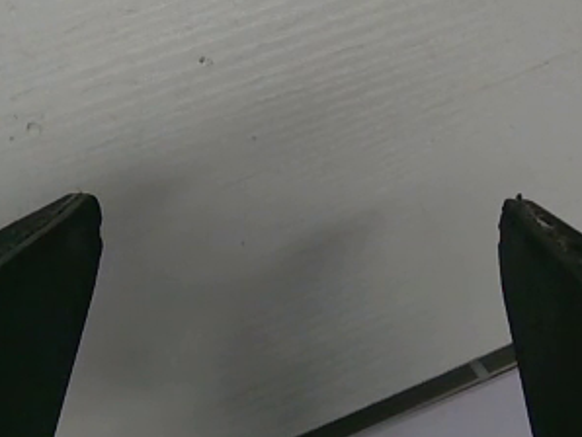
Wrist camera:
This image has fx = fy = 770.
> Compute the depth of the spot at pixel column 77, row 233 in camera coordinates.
14.0cm
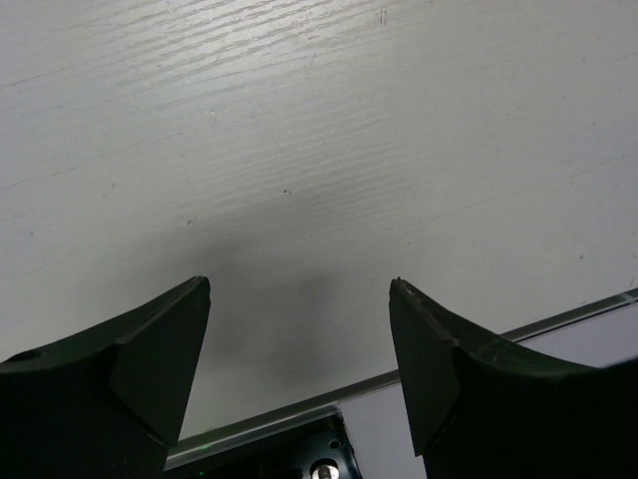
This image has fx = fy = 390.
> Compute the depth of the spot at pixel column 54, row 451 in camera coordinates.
6.6cm
